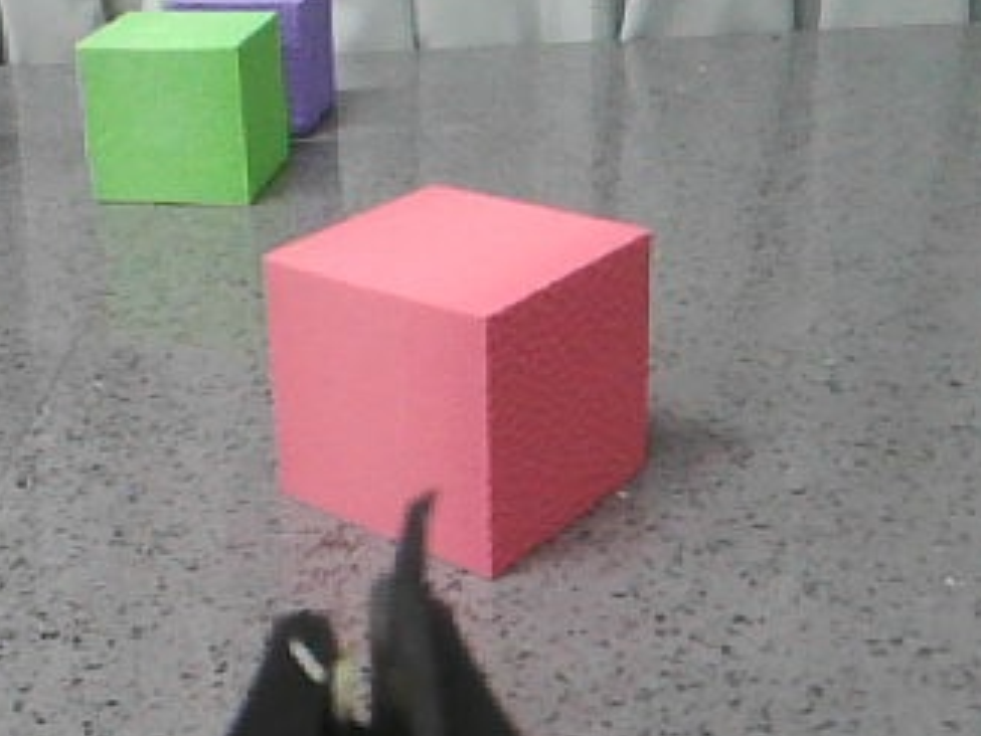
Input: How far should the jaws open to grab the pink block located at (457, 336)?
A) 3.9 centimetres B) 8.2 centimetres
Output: B
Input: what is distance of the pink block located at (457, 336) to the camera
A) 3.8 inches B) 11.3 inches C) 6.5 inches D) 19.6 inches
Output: B
